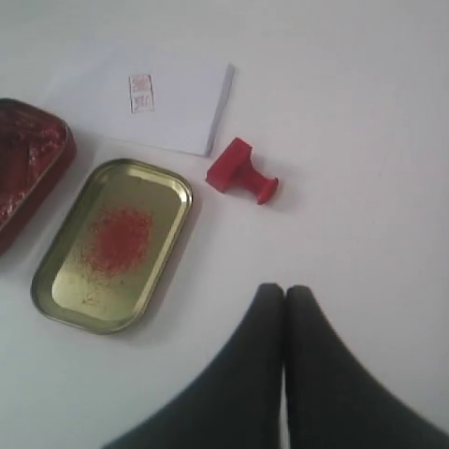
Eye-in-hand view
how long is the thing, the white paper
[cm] About 15.1 cm
